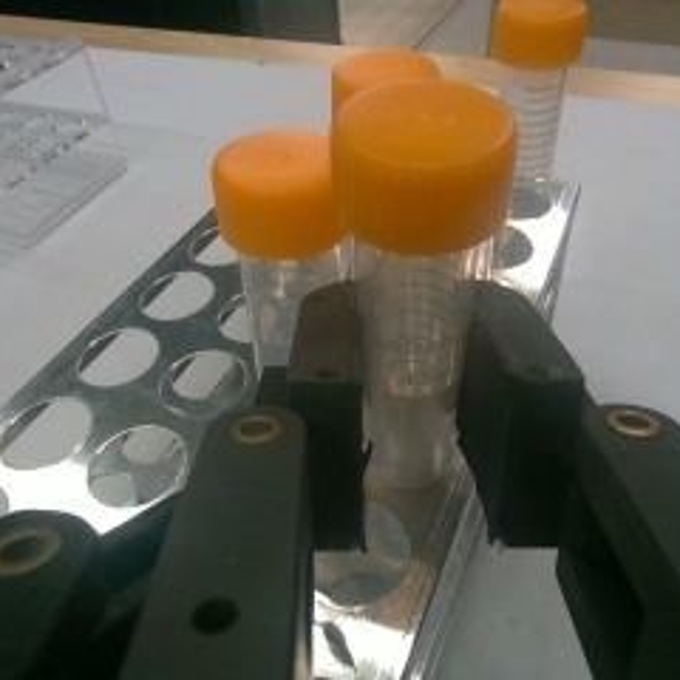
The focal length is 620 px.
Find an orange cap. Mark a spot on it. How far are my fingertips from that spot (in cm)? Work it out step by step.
Where the fingertips would meet: at (413, 375), depth ≈ 11.2 cm
Orange cap: at (539, 29), depth ≈ 13.8 cm
Ahead = object depth - fingertip depth = 13.8 - 11.2 = 2.6 cm
Right of the fingertips ≈ 3.0 cm
Down from the fingertips ≈ -7.6 cm
Total distance = √(ahead² + right² + down²) = √(2.6² + 3.0² + (-7.6)²) = 8.6 cm
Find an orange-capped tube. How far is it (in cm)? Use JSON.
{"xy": [372, 66], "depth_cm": 10.2}
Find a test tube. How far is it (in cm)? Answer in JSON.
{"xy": [270, 171], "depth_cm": 7.8}
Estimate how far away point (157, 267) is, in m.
0.167
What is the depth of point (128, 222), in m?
0.317
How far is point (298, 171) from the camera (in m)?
0.079
